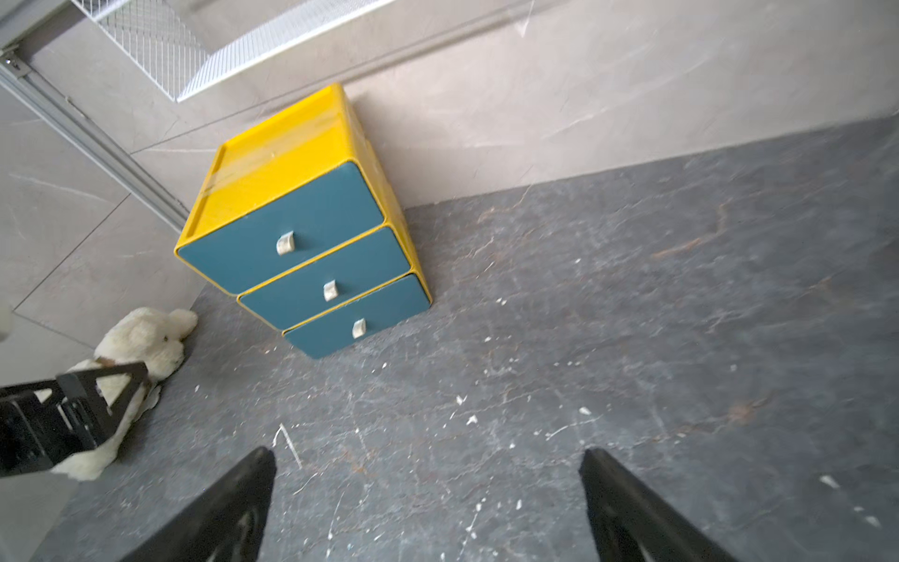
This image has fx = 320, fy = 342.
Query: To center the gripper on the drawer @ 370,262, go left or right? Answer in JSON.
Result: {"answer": "left"}
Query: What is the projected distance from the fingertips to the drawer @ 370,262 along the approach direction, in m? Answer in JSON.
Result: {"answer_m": 0.263}
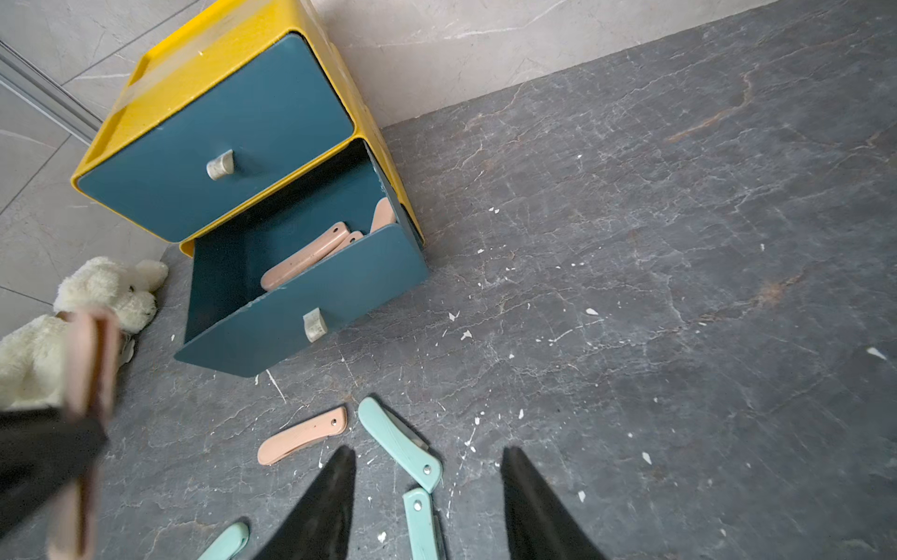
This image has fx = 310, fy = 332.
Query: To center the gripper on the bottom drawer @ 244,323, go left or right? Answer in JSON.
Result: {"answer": "left"}
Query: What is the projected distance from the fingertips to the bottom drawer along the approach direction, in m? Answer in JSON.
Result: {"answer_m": 0.124}
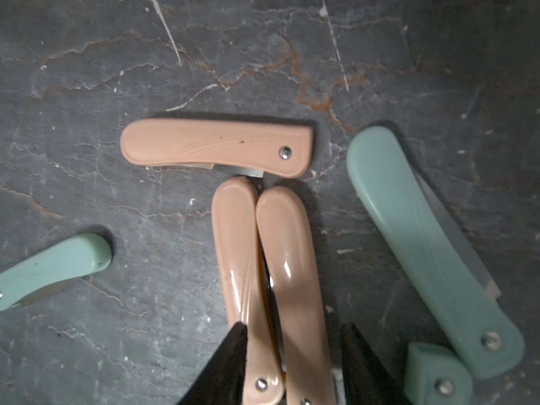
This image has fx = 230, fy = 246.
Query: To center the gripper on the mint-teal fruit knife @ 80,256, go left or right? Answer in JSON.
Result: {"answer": "left"}
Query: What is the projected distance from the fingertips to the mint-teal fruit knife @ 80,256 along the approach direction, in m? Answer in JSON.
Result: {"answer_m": 0.039}
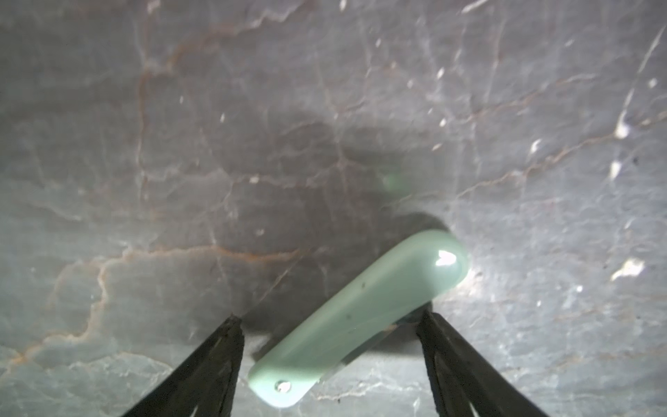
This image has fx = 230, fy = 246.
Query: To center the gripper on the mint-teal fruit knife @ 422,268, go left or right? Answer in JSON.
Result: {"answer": "right"}
